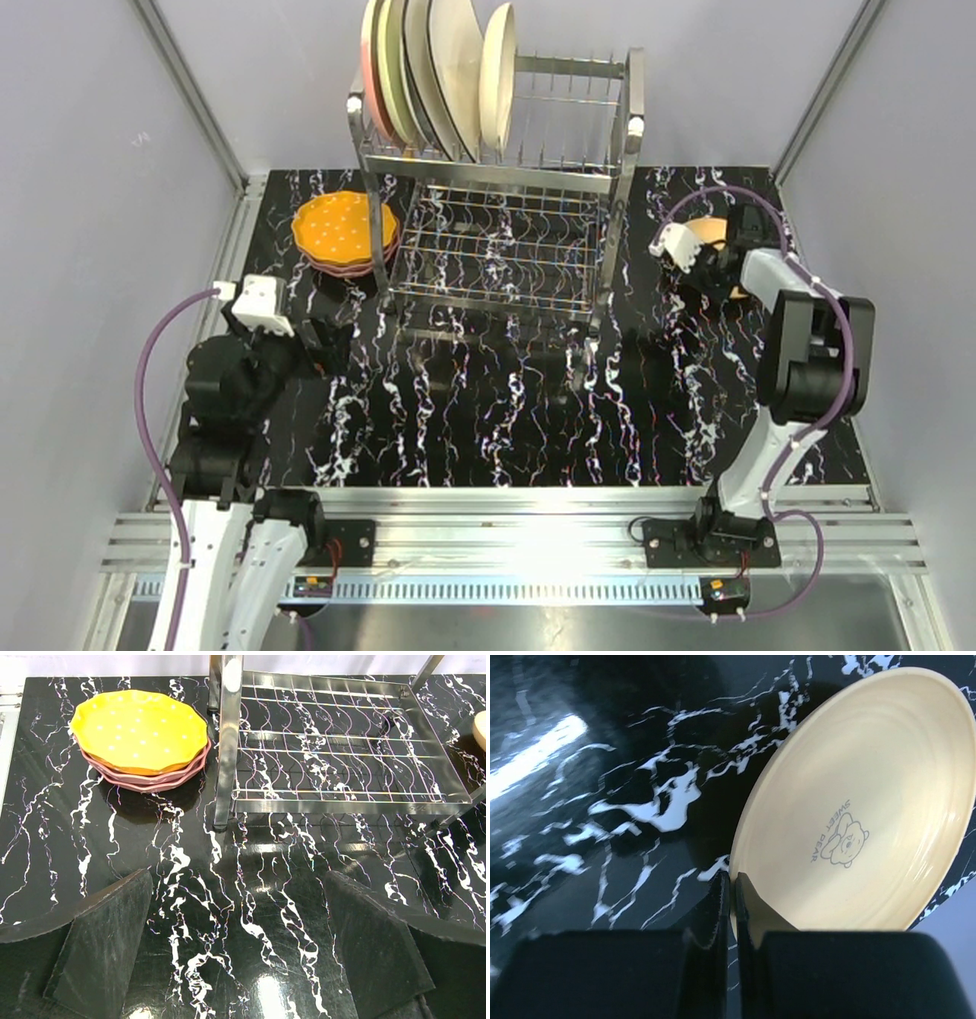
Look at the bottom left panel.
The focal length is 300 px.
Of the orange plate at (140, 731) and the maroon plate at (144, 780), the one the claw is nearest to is the maroon plate.
